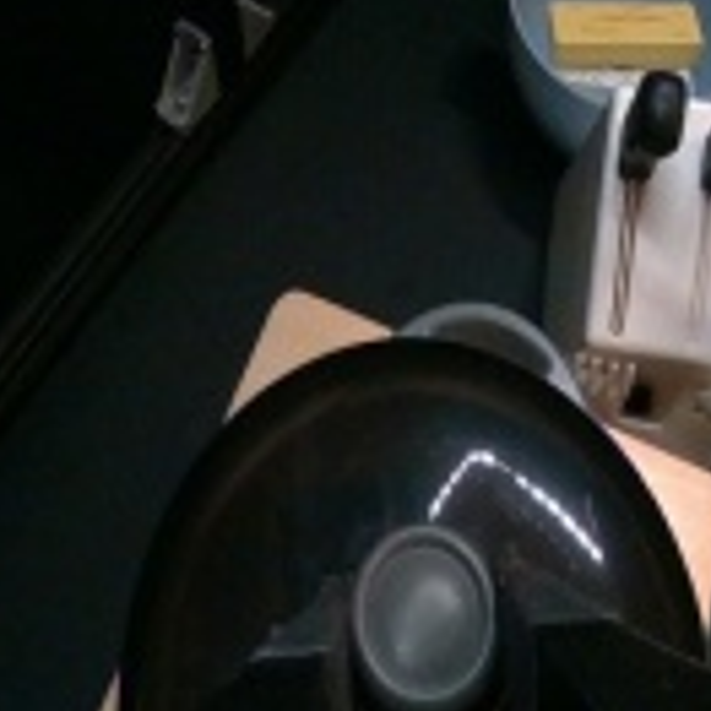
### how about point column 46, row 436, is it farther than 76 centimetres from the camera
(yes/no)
no

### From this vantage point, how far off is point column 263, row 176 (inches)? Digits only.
17.0

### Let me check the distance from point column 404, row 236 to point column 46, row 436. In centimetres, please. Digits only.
17.6

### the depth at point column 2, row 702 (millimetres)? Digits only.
330

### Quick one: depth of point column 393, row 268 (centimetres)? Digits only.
40.6

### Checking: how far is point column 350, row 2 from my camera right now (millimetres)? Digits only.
479

